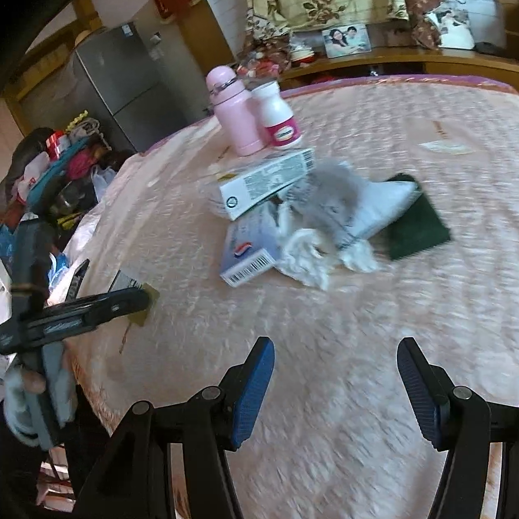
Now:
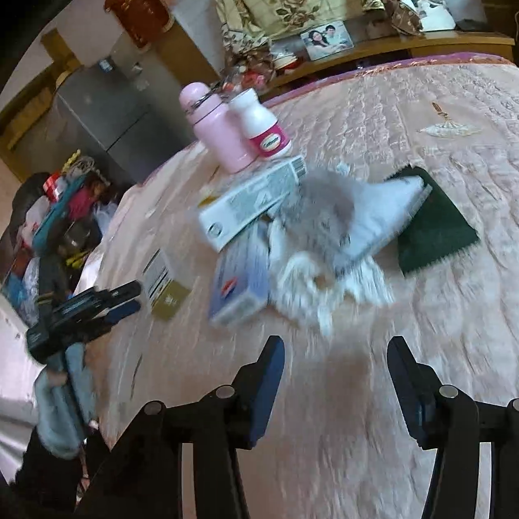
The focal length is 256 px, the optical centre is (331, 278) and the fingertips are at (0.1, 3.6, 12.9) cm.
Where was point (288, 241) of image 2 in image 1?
[294, 220]
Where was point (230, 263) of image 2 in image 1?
[243, 230]
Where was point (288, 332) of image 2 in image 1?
[287, 293]
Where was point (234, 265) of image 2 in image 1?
[247, 232]
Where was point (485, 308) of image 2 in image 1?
[451, 292]
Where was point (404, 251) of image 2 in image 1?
[392, 239]
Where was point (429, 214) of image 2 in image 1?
[415, 214]
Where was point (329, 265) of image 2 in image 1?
[332, 240]
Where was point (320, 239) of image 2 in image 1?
[327, 219]
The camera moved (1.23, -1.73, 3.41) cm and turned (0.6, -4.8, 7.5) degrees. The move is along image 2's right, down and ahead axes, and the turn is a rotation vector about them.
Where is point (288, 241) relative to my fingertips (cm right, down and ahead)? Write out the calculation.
In image 1: (294, 220)
Lens distortion: small
Without the rotation = (294, 220) rotated by (-0.6, 4.8, -7.5) degrees = (309, 227)
Disparity in x = 309 − 288 = 21 px
Pixels from centre = 309 − 331 = -22 px
Depth = (focal length × move right − pixels from centre × move ahead) / disparity = (256 × 1.23 − (-22) × 3.41) / 21 = (314.88 − (-75.02)) / 21 = 389.9 / 21 = 18.6 cm
Right of the camera = (x − centre x) × depth / focal length = (288 − 331) × 18.6 / 256 = -3.1 cm
Down from the camera = (y − centre y) × depth / focal length = (241 − 278) × 18.6 / 256 = -2.7 cm
Offset = (right, down, depth) − fingertips = (-3.1, -2.7, 18.6) − (0.1, 3.6, 12.9) = (-3.2, -6.3, 5.7) cm
Would the fingertips close on that exact spot? no
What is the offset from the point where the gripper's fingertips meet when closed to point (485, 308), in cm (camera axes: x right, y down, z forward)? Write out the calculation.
In image 1: (451, 292)
Lens distortion: too large to triangulate
Depth ≈ 12.7 cm
Right of the camera ≈ 8.9 cm
Down from the camera ≈ 1.7 cm
Offset = (right, down, depth) − fingertips = (8.9, 1.7, 12.7) − (0.1, 3.6, 12.9) = (8.8, -1.9, -0.2) cm
Would the fingertips close on that exact spot? no
